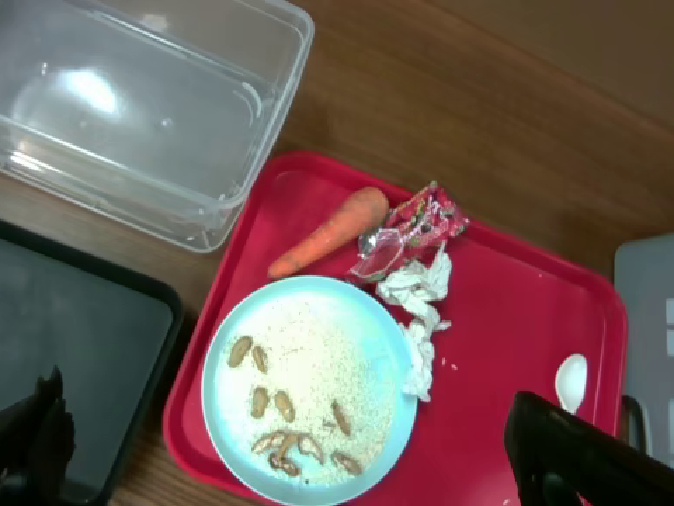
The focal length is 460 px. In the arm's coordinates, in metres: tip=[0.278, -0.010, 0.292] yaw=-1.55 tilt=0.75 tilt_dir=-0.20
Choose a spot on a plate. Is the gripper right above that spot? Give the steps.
Plate: pixel (309, 387)
Where the gripper would land: (214, 389)
Error right in the image ≈ 0.080 m
Error up in the image ≈ 0.002 m
Image right, in the arm's axes = (cos(yaw), sin(yaw)) = (cos(-1.55), sin(-1.55)) = (0.021, -1.000)
Image up, in the arm's axes = (-sin(yaw), cos(yaw)) = (1.000, 0.021)
Move = error right · image right + error up · image up = 0.080 · (0.021, -1.000) + 0.002 · (1.000, 0.021) = (0.004, -0.080) m
Goal = tip + move = (0.278, -0.010) + (0.004, -0.080) = (0.282, -0.090) m
Distance to move = √(0.004² + (-0.080)²) = 0.080 m
Lined up (within 0.02 m)? 0.080 ≥ 0.02, so no
